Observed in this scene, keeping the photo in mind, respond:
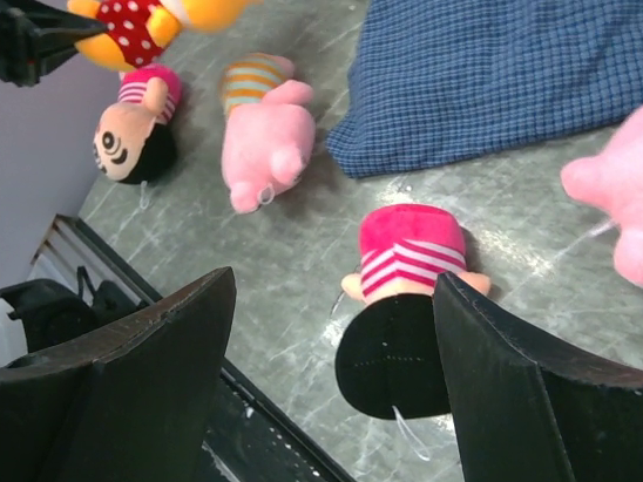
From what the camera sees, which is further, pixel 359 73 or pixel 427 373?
pixel 359 73

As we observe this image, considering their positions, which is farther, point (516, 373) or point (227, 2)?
point (227, 2)

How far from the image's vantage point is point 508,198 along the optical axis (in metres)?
0.393

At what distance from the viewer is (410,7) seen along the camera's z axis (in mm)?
431

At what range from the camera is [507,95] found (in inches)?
15.00

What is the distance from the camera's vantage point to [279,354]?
486 millimetres

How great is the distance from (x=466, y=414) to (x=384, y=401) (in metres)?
0.240

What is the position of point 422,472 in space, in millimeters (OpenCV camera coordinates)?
(84, 191, 382)

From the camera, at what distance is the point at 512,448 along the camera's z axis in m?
0.074

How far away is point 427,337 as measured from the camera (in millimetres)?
318

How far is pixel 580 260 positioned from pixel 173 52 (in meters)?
0.657

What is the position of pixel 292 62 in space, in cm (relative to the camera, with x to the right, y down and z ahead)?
(-3.6, -22.6, 57.7)

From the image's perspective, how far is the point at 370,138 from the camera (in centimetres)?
44.5

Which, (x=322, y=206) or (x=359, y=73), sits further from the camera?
(x=322, y=206)

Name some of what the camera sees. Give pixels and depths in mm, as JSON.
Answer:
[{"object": "pink-hatted doll", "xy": [404, 309], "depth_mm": 340}]

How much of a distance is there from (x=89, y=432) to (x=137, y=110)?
0.611m

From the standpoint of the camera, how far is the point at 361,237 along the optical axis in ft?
1.323

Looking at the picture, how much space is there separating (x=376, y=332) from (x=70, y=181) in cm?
64.1
